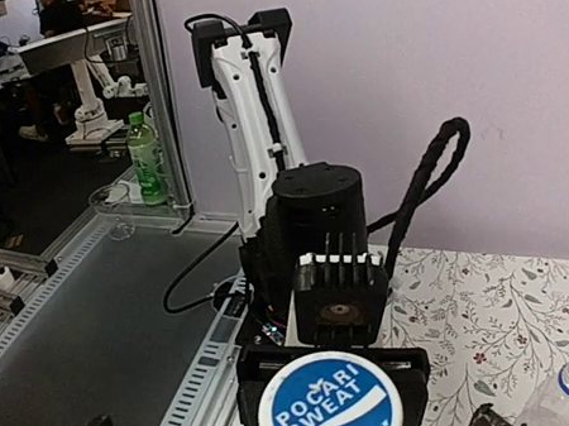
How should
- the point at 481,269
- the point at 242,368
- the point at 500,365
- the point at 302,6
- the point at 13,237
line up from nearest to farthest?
the point at 242,368, the point at 500,365, the point at 302,6, the point at 481,269, the point at 13,237

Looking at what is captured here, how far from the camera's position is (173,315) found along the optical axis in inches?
25.51

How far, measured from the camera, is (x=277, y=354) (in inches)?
8.35

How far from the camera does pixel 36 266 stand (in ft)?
2.484

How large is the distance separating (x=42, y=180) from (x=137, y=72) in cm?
236.9

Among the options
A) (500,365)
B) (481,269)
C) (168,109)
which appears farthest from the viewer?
(168,109)

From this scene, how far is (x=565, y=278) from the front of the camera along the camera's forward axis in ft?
2.015

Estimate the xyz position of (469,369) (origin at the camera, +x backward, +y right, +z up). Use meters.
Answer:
(-0.506, 0.244, -0.206)

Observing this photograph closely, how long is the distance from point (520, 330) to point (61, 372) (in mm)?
681

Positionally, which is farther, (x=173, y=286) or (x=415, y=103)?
(x=173, y=286)

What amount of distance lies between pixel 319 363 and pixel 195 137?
2.436 feet

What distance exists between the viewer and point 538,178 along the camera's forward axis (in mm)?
652

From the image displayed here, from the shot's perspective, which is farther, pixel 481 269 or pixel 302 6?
pixel 481 269

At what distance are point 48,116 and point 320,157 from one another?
11.109 ft

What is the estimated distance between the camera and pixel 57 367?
0.566 meters

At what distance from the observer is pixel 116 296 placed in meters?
0.693

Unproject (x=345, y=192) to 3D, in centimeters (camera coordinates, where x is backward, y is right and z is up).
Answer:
(-24.6, 3.5, 1.2)

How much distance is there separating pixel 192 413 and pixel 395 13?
2.046 ft

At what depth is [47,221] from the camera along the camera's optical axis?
2.466 m

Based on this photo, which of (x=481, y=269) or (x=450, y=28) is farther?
(x=481, y=269)

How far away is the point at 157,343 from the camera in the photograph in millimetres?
601

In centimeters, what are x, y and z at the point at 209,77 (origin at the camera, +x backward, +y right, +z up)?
(-41.4, -7.5, 13.6)

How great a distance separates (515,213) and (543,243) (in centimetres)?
9.4
